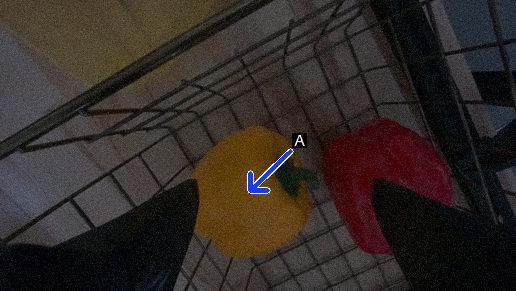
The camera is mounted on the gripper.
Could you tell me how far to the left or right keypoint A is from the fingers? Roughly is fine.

Around 16mm to the left.

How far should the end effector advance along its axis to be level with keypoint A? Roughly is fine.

Keypoint A: 26mm.

